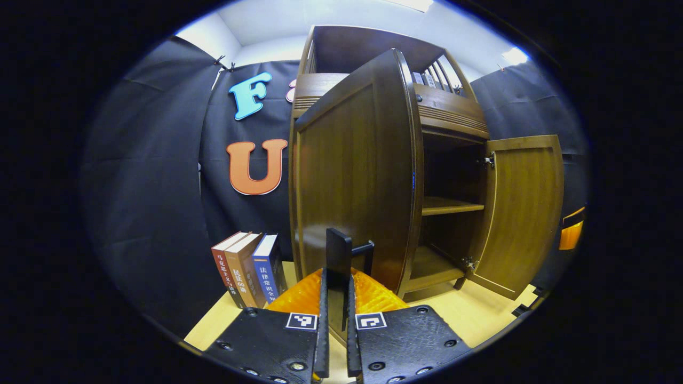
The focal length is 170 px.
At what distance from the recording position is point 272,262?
0.35m

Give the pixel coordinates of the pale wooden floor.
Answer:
(480, 320)

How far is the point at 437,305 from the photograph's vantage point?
1.202 feet

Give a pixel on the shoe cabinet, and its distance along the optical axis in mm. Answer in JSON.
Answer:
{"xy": [449, 106], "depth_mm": 321}

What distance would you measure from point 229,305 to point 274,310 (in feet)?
1.68

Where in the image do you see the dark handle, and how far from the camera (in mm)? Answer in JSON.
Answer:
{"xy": [339, 256], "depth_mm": 116}

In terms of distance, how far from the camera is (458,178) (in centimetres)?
50.1

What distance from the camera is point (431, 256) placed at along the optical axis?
0.58 m

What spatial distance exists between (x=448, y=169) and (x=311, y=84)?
1.879 feet

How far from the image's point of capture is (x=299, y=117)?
30.0 centimetres

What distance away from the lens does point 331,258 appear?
0.13 metres

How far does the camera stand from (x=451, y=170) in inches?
21.15

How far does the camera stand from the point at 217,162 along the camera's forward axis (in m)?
0.67

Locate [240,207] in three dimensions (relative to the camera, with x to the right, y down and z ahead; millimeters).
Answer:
(-473, 65, 720)

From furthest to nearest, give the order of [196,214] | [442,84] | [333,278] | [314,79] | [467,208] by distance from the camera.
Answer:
[196,214] > [442,84] > [467,208] > [314,79] > [333,278]

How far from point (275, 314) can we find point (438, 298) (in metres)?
0.60

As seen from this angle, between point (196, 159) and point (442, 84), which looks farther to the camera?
point (196, 159)

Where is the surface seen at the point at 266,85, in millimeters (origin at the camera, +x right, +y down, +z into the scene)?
(-393, -675, 683)

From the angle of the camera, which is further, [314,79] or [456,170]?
[456,170]

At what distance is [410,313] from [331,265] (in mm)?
77
